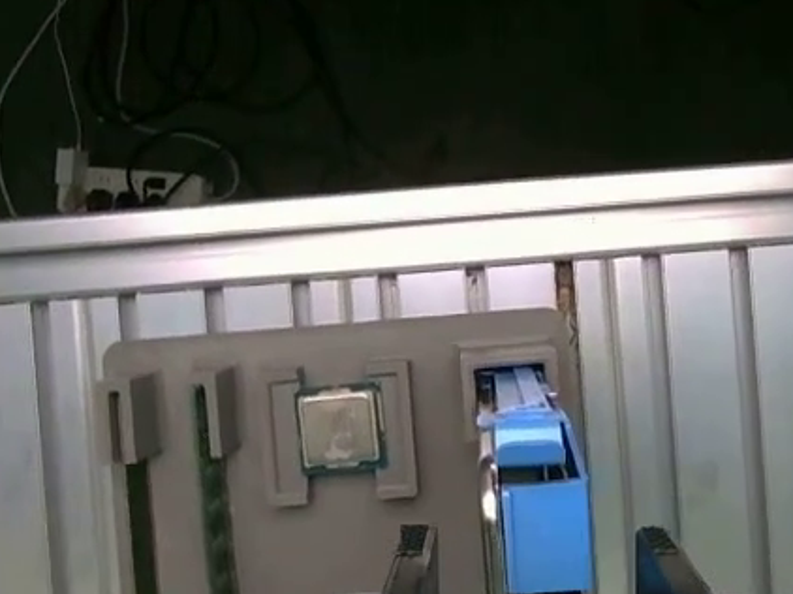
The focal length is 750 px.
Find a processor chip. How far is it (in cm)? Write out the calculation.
Location: (337, 418)
Edges: (336, 387), (343, 470)
Size in the image = sqrt((343 - 336)^2 + (470 - 387)^2) = 83 px
Real size: about 3.6 cm
Distance = focal length * real size / size in the image = 750 * 3.6 / 83 = 32.5 cm
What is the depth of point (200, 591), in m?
0.326
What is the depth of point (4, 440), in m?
0.335
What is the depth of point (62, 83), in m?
1.180
